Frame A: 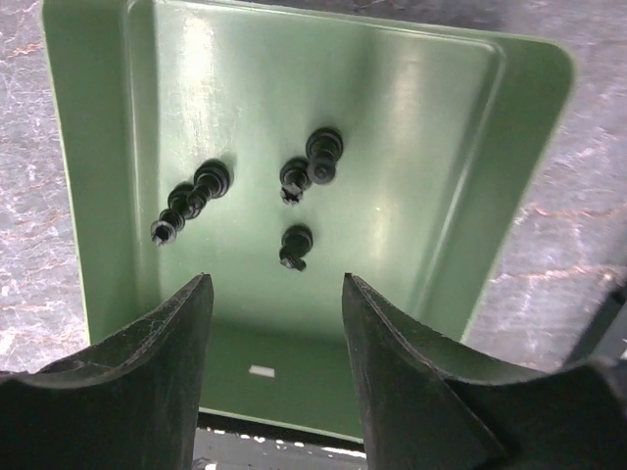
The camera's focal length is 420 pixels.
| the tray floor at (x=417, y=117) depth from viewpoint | 206 mm |
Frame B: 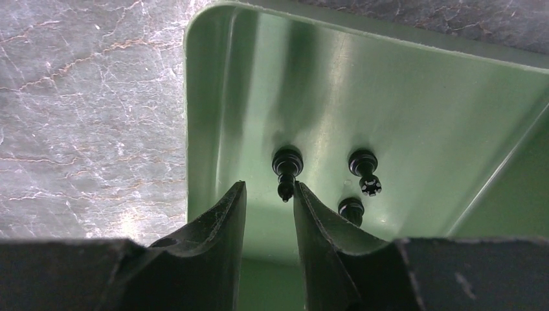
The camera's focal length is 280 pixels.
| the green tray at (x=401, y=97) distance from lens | 152 mm |
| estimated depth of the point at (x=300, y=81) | 150 mm |
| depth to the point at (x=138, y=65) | 151 mm |
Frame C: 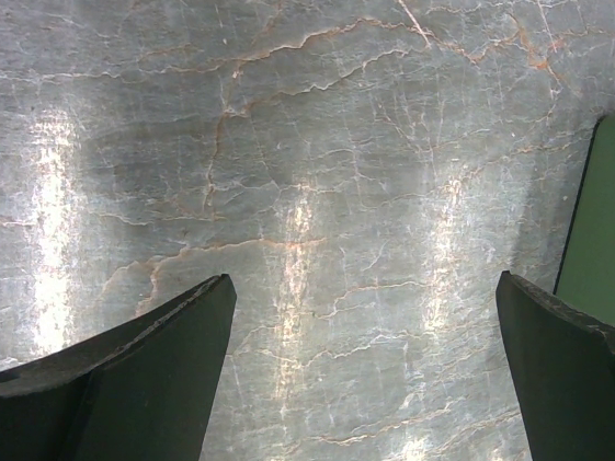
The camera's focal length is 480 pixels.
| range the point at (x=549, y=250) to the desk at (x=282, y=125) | 195 mm |
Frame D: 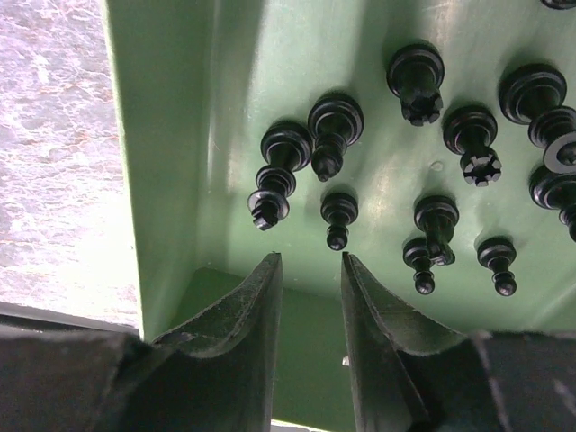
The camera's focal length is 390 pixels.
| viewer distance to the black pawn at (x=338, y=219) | 157 mm |
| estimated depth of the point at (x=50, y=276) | 243 mm |
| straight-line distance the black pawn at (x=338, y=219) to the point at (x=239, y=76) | 66 mm |
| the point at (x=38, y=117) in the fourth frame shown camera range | 164 mm |
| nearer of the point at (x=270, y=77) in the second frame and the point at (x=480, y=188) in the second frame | the point at (x=270, y=77) in the second frame |
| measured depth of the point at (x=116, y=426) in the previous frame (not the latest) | 85 mm |
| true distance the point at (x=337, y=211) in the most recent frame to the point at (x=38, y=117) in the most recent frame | 127 mm |
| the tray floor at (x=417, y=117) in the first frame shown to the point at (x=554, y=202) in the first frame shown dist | 85 mm |
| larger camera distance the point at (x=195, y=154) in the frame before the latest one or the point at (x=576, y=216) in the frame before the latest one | the point at (x=576, y=216) in the frame before the latest one |
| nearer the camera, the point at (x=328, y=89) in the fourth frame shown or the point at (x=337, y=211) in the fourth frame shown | the point at (x=328, y=89) in the fourth frame shown |
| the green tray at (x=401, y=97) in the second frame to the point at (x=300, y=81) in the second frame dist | 56 mm |
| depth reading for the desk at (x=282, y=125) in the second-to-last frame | 226 mm |
